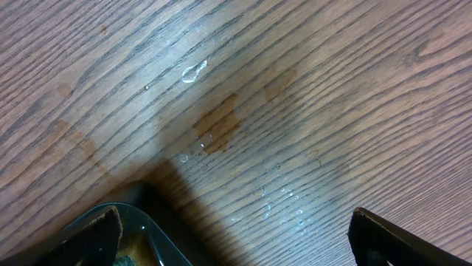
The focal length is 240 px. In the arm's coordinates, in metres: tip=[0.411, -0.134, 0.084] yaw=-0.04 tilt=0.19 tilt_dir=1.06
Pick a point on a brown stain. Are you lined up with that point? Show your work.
Brown stain: pixel (218, 122)
Where the gripper would land: (224, 148)
Offset right in the image ≈ -0.004 m
Offset up in the image ≈ 0.020 m
Image right, in the arm's axes = (cos(yaw), sin(yaw)) = (cos(-0.04), sin(-0.04)) = (0.999, -0.040)
Image up, in the arm's axes = (-sin(yaw), cos(yaw)) = (0.040, 0.999)
Move = offset right × image right + offset up × image up = -0.004 × (0.999, -0.040) + 0.020 × (0.040, 0.999) = (-0.003, 0.020) m
Target = tip + move = (0.411, -0.134) + (-0.003, 0.020) = (0.408, -0.114) m
Length of the move = √((-0.003)² + 0.020²) = 0.02022 m
Lined up (within 0.02 m)? 0.02022 ≥ 0.02, so no
